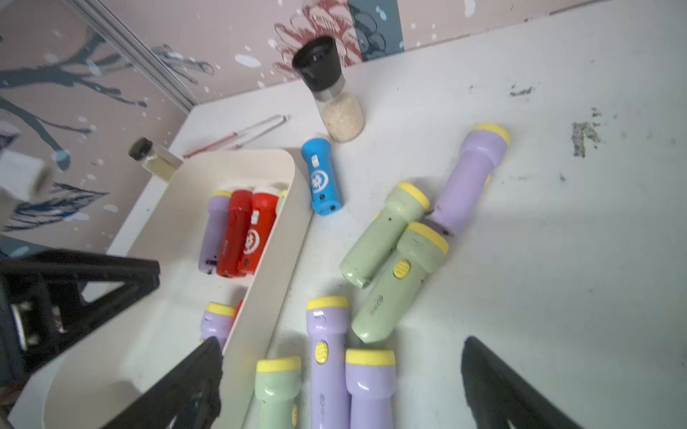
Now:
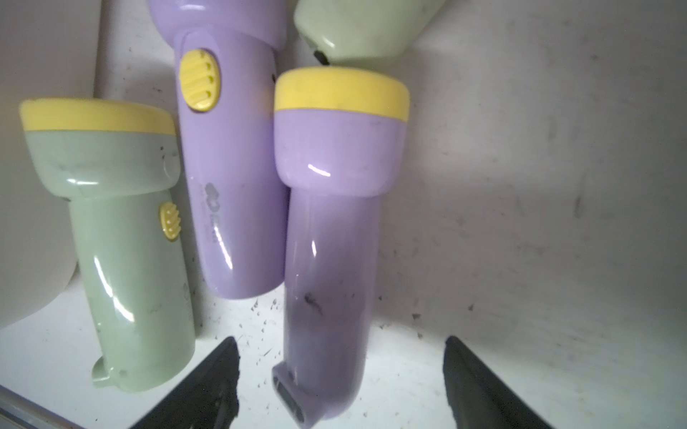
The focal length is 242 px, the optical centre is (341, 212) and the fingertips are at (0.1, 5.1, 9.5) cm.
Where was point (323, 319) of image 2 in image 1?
out of view
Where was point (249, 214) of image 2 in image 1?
[335, 408]
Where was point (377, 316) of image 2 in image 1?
out of view
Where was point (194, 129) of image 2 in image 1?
[318, 371]
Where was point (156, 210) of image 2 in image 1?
[291, 407]
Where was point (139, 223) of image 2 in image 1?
[285, 414]
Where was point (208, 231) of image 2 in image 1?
[319, 417]
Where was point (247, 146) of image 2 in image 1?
[336, 376]
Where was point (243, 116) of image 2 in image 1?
[335, 364]
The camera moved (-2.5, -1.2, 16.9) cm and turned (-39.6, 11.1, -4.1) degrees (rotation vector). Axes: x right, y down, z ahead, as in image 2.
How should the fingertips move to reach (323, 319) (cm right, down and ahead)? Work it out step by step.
Match in image 1: out of view, so can't triangulate
Depth ≈ 8.9 cm
Right of the camera ≈ -0.6 cm
Down from the camera ≈ 3.7 cm
Offset = (right, down, depth) − fingertips = (-0.6, 3.7, 8.9) − (0.1, 5.1, 9.5) = (-0.7, -1.4, -0.6) cm
Would the fingertips close on that exact spot? maybe
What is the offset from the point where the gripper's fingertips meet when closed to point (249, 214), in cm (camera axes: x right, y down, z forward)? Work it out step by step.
Match in image 1: (335, 408)
Lens distortion: small
Without the rotation = (335, 408) rotated by (39.6, -11.1, 4.1) degrees = (286, 209)
Disparity in x = 286 − 249 = 37 px
Pixels from centre = 286 − 341 = -55 px
Depth = (focal length × move right − pixels from centre × move ahead) ÷ disparity = (242 × (-2.5) − (-55) × 16.9) ÷ 37 = (-605 − (-929.5)) ÷ 37 = 324.5 ÷ 37 = 8.8 cm
Right of the camera = (x − centre x) × depth ÷ focal length = (249 − 341) × 8.8 ÷ 242 = -3.3 cm
Down from the camera = (y − centre y) × depth ÷ focal length = (214 − 212) × 8.8 ÷ 242 = 0.1 cm
Offset = (right, down, depth) − fingertips = (-3.3, 0.1, 8.8) − (0.1, 5.1, 9.5) = (-3.4, -5.0, -0.7) cm
Would the fingertips close on that exact spot? no
